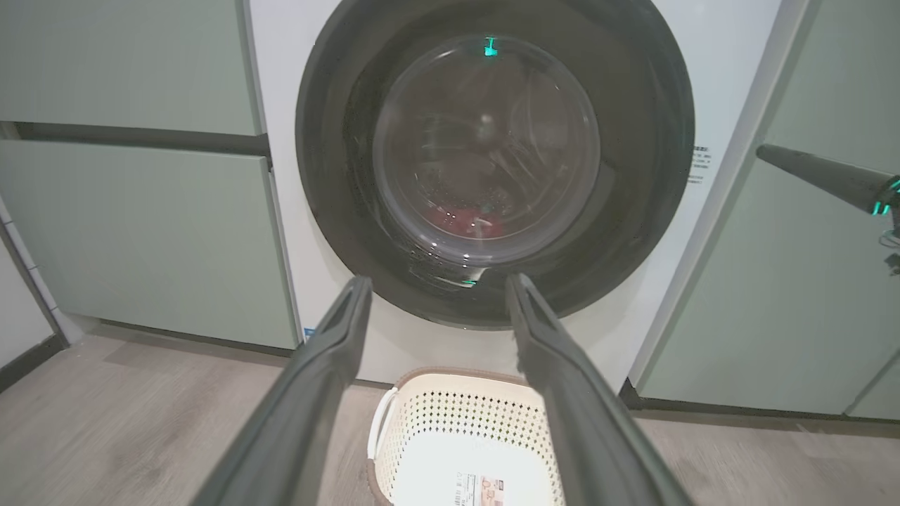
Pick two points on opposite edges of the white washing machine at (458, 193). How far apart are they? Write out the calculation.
Real size ≈ 60.2 cm
Endpoints: (277, 193), (707, 193)
Size in pixels = 707 − 277 = 430 px
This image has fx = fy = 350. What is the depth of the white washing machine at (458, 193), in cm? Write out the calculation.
Distance from the camera = focal length × real size ÷ size in pixels = 350 × 60.2 ÷ 430 = 49.0 cm
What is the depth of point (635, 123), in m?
0.388
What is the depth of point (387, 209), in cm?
52.0
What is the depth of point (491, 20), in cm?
37.8
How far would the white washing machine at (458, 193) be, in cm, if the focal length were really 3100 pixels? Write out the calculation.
Distance from the camera = focal length × real size ÷ size in pixels = 3100 × 60.2 ÷ 430 = 434.0 cm
